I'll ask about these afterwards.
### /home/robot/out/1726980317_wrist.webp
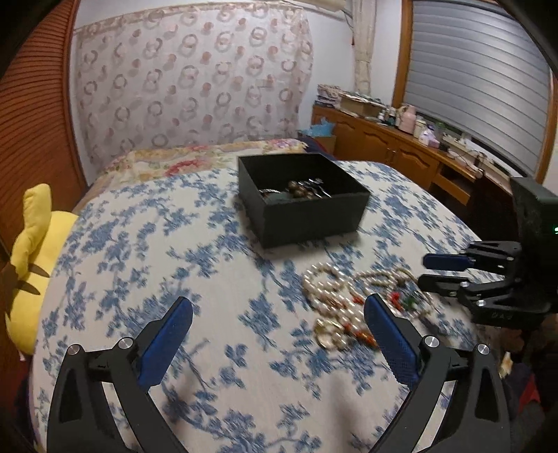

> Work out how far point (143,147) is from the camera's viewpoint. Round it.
Maybe 160 centimetres.
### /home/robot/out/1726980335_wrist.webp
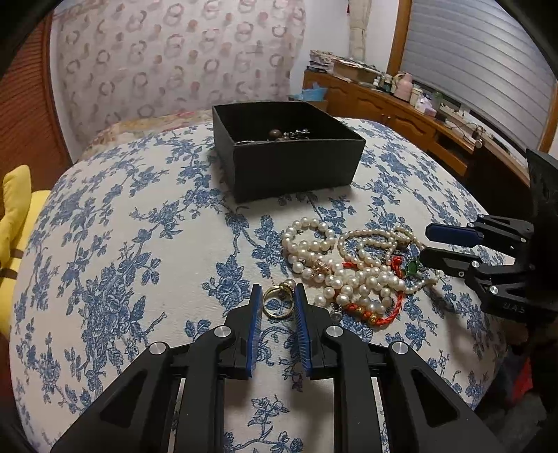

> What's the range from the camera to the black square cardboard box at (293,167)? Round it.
Depth: 18 centimetres.
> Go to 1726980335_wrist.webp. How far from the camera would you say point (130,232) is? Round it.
Maybe 15 centimetres.
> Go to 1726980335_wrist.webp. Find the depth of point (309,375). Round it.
It's 6 centimetres away.
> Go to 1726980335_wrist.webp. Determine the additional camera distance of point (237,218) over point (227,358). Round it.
About 11 centimetres.
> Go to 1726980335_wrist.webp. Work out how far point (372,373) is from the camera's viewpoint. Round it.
Around 6 centimetres.
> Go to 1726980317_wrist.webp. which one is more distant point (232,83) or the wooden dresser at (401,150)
Point (232,83) is farther.
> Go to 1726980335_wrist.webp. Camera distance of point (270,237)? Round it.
Its depth is about 16 centimetres.
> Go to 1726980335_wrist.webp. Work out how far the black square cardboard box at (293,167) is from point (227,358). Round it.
The distance is about 15 centimetres.
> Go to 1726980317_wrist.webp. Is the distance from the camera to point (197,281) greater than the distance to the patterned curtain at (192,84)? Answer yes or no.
no
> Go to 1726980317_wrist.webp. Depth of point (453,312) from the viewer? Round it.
Around 17 centimetres.
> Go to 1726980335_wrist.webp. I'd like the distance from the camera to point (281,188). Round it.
19 centimetres from the camera.
